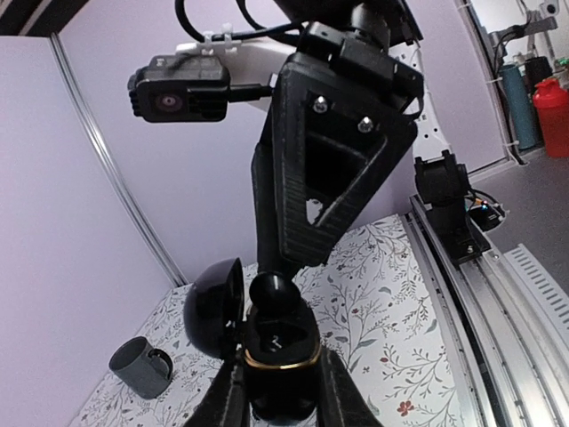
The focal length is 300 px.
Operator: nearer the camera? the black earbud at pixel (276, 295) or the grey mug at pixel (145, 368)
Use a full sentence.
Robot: Between the black earbud at pixel (276, 295) and the grey mug at pixel (145, 368), the one more in the foreground is the black earbud.
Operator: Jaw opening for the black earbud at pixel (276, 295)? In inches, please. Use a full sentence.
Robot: A grasp on the black earbud at pixel (276, 295) requires a jaw opening of about 0.7 in.
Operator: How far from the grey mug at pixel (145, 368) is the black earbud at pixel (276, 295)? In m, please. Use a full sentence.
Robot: Between the black earbud at pixel (276, 295) and the grey mug at pixel (145, 368), the distance is 0.465 m.
